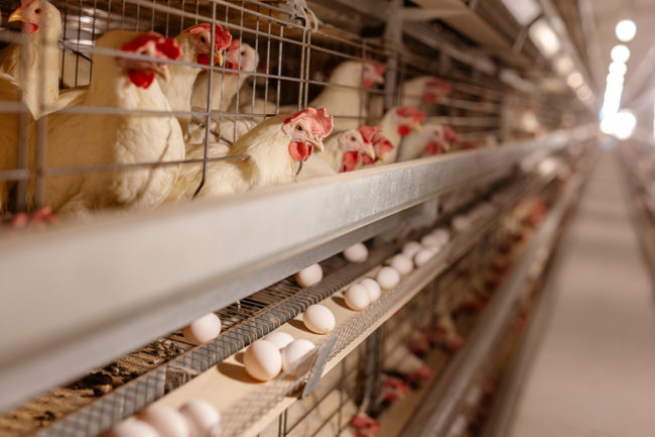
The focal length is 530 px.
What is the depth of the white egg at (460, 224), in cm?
253.6
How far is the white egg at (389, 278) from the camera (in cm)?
146.4
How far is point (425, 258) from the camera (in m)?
1.70
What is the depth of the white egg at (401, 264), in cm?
160.3
